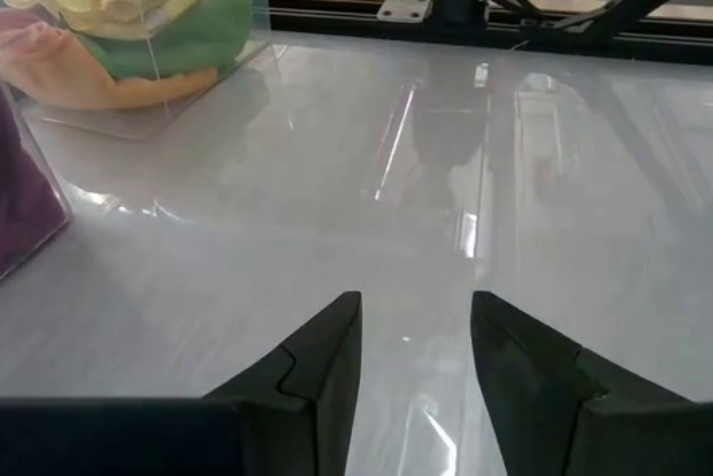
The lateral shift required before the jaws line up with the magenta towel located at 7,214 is 22cm left.
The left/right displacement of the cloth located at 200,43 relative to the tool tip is 16cm left.
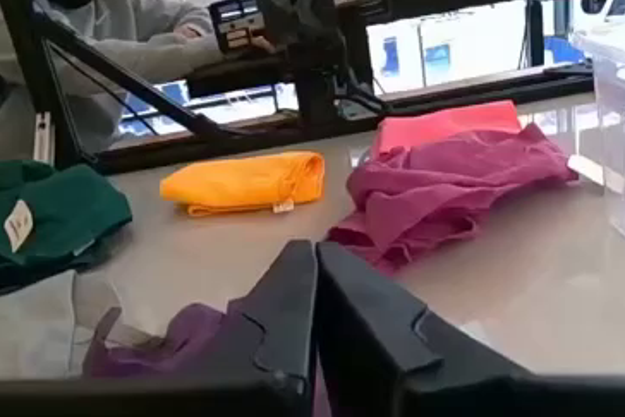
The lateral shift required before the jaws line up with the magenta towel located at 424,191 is 11cm right.
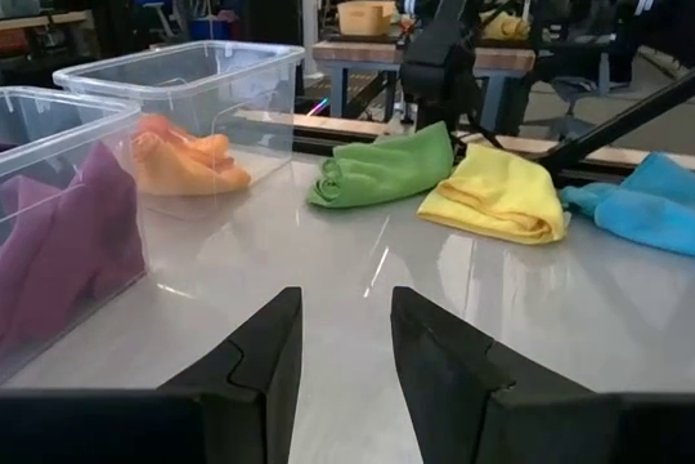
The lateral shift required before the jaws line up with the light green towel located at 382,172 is 7cm right.
